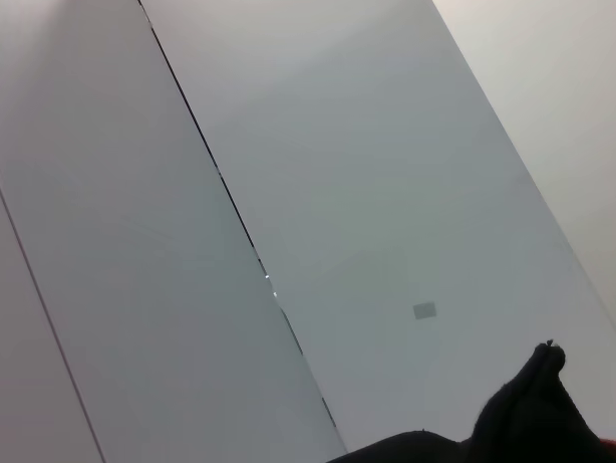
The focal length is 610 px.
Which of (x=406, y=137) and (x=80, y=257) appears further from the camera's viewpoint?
(x=406, y=137)

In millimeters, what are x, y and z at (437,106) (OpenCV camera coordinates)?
(169, -162, 799)

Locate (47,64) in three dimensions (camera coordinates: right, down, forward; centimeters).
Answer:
(-30.7, -19.7, 72.8)

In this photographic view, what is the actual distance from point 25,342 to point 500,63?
0.637 meters

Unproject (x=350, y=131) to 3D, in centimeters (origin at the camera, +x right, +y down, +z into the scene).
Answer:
(5.8, -13.8, 84.0)

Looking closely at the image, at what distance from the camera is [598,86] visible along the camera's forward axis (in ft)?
2.466

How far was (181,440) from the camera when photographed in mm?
639

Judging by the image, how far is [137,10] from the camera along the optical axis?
892 mm

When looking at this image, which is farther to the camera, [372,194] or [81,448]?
[372,194]

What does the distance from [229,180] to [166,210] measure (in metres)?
0.148

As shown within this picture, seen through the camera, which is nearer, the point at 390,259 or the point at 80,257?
the point at 80,257

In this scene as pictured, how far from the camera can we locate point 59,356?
1.899ft

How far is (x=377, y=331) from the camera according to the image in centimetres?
82.2

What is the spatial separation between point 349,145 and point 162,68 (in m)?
0.291

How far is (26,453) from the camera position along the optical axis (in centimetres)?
51.3

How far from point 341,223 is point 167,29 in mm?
400

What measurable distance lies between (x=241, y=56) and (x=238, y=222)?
0.242 meters

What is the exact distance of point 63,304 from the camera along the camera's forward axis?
1.989ft

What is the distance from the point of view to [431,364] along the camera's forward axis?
0.793 metres

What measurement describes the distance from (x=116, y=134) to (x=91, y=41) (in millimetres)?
135

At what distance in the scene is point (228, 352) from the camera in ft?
2.473
